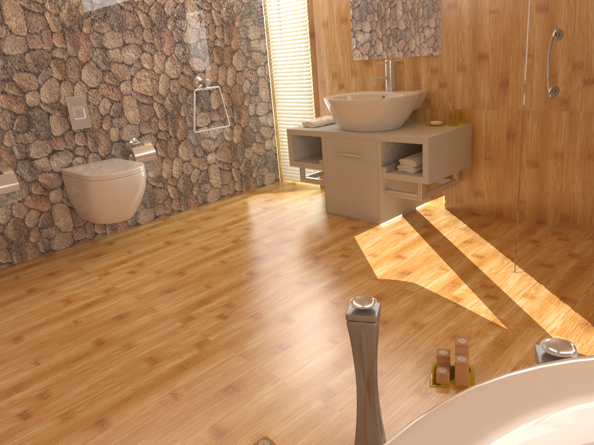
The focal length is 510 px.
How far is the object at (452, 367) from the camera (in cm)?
171.6
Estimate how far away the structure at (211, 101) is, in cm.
378.6
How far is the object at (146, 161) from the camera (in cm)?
347.8
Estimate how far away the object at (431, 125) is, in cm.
322.3
